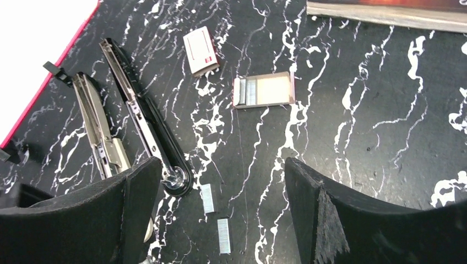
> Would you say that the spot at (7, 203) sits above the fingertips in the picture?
No
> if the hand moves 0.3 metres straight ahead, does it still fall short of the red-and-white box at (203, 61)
No
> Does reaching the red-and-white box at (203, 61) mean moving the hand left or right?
left
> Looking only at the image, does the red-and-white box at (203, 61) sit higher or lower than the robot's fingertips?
Higher
